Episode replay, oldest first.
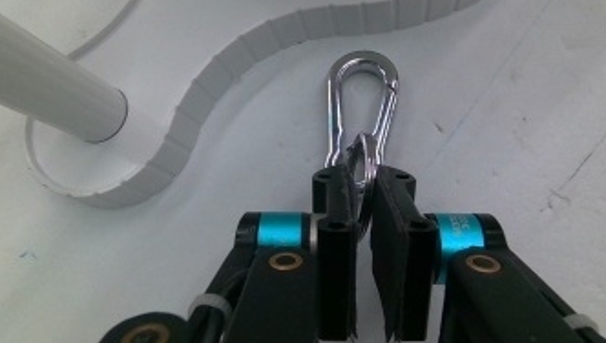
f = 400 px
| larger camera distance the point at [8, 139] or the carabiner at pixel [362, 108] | the point at [8, 139] |
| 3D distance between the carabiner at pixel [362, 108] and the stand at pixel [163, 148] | 6.5 centimeters |
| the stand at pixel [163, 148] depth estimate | 12.9 centimeters |
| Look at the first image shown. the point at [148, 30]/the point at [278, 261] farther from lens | the point at [148, 30] |
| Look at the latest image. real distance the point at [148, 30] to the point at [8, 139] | 7.3 centimeters |
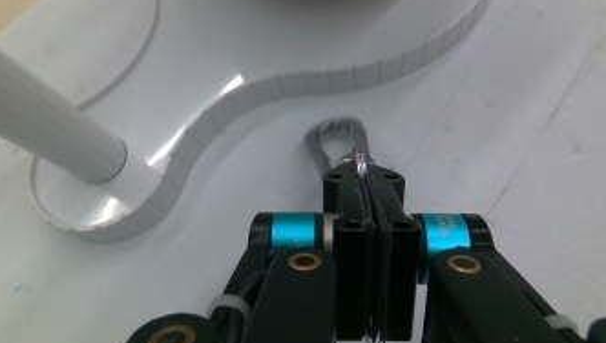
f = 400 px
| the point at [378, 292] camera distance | 8.1 centimeters |
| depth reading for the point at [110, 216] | 14.5 centimeters |
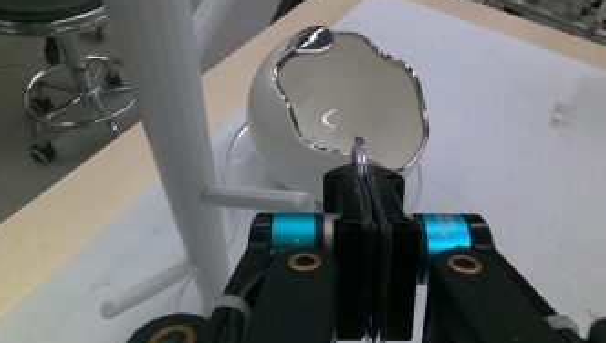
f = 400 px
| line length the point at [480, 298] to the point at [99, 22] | 103.3 centimeters |
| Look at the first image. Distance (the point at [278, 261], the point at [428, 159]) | 7.0 centimeters |
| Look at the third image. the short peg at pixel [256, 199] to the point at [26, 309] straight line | 21.4 centimeters |
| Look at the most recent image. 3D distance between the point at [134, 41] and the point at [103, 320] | 21.4 centimeters |
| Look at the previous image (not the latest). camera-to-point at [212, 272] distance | 14.5 centimeters |
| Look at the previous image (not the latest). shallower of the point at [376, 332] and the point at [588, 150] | the point at [376, 332] |
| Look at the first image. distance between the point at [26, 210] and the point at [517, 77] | 17.5 centimeters |
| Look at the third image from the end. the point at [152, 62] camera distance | 13.6 centimeters |
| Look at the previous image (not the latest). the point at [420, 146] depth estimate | 15.4 centimeters |
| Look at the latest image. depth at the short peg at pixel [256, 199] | 13.1 centimeters |
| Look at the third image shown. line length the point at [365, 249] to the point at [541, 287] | 27.8 centimeters |
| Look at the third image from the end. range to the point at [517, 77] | 12.1 centimeters |
